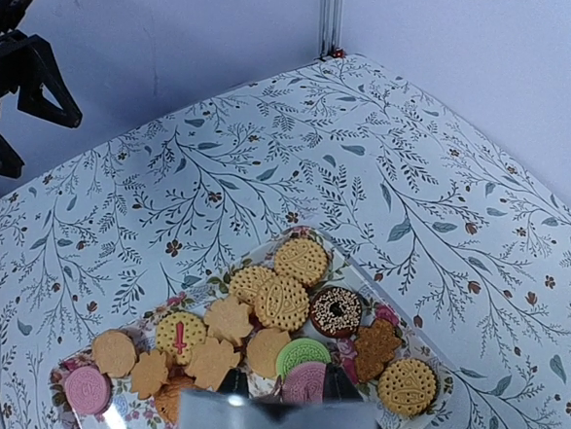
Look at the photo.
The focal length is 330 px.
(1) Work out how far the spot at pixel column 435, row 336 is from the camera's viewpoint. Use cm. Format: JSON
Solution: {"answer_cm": 26.2}
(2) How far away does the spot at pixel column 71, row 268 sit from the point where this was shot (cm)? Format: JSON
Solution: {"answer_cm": 30.5}
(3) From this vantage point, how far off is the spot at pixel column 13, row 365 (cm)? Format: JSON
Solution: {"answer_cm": 23.2}
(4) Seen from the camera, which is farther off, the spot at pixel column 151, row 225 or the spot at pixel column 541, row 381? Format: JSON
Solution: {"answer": "spot at pixel column 151, row 225"}
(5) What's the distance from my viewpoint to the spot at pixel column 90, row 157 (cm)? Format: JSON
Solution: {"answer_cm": 41.4}
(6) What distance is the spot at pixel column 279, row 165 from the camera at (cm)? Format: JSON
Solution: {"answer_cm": 39.3}
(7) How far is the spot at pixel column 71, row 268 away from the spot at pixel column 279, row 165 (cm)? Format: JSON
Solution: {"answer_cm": 26.8}
